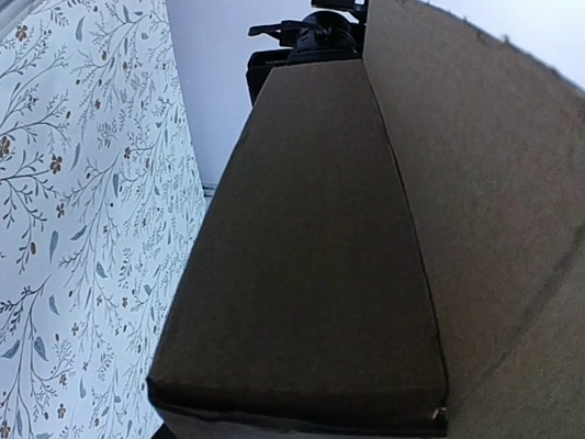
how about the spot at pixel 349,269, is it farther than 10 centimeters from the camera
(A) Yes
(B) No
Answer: (B)
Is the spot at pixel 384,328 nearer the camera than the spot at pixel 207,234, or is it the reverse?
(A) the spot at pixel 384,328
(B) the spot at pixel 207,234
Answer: (A)
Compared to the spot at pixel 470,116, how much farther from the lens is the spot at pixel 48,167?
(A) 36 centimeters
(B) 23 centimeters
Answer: (B)
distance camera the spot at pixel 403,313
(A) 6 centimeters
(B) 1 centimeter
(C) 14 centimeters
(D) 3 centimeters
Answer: (A)
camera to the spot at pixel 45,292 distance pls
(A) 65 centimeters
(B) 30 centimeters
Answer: (B)
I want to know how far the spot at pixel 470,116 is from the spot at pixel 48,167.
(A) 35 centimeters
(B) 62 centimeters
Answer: (A)
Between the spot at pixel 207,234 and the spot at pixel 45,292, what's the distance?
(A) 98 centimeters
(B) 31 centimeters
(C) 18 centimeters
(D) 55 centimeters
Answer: (B)
